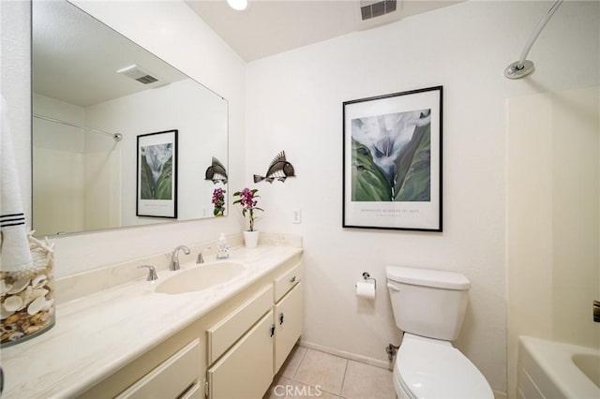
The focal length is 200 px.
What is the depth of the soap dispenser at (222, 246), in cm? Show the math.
Endpoints: (222, 233), (222, 259)
Physical size ≈ 17.7 cm
Apparent size = 259 - 233 = 26 px
Depth = focal length × physical size / apparent size = 200 × 17.7 / 26 = 136.2 cm
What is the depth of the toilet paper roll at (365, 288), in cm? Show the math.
Endpoints: (356, 289), (375, 289)
Physical size ≈ 13.1 cm
Apparent size = 375 - 356 = 19 px
Depth = focal length × physical size / apparent size = 200 × 13.1 / 19 = 137.9 cm
